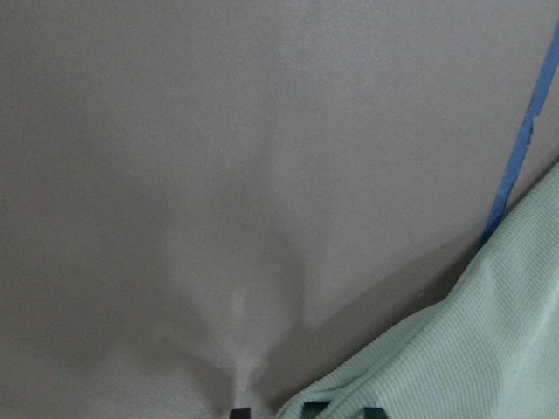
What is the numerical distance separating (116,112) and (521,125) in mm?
188

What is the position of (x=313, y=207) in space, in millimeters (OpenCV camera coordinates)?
(14, -2, 166)

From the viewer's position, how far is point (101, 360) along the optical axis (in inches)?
5.60

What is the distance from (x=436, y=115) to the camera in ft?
0.602

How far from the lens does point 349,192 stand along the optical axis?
17.1 cm

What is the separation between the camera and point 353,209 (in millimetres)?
173

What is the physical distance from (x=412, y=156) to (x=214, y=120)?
0.295ft

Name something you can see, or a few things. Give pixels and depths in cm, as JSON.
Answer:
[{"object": "hem", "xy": [472, 348], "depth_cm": 18.2}]

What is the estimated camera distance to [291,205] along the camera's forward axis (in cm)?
16.2

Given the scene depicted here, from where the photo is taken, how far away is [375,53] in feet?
0.551

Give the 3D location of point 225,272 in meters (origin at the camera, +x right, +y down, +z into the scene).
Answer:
(-0.021, 0.023, 0.155)

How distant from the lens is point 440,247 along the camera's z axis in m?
0.193

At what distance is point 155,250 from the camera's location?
0.144 m

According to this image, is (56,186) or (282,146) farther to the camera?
(282,146)

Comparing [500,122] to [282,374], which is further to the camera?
[500,122]

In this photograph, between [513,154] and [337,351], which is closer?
[337,351]

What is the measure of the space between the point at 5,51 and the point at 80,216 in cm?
5.4

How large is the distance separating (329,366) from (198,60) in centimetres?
13.6
